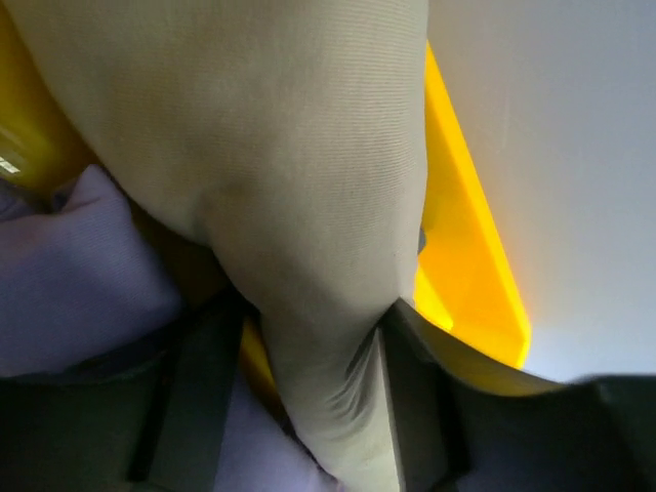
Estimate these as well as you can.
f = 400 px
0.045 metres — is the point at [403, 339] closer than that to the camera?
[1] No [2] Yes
1
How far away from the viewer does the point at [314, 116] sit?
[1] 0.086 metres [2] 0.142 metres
1
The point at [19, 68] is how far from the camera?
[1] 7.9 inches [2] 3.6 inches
2
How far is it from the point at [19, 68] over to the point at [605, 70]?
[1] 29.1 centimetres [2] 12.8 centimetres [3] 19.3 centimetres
3
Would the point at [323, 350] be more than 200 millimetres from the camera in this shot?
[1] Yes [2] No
2
